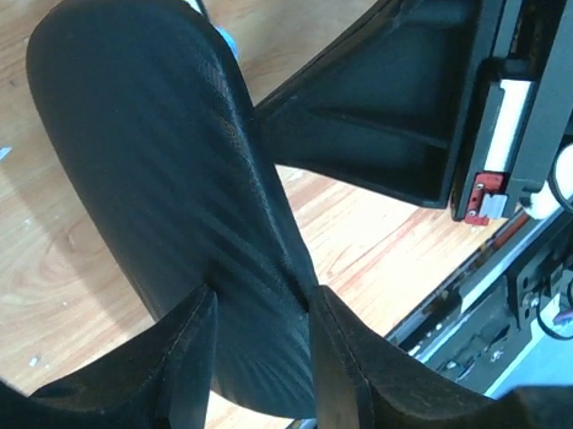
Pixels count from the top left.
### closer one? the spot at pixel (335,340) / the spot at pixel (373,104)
the spot at pixel (335,340)

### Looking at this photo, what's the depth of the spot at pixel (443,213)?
around 0.328 metres

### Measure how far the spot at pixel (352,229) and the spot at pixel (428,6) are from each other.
around 0.148 metres

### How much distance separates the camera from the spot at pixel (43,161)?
around 0.173 metres

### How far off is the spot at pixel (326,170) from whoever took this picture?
around 0.193 metres

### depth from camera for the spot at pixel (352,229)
around 0.280 metres

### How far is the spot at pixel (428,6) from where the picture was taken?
around 0.147 metres

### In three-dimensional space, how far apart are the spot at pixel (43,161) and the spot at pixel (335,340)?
around 0.123 metres

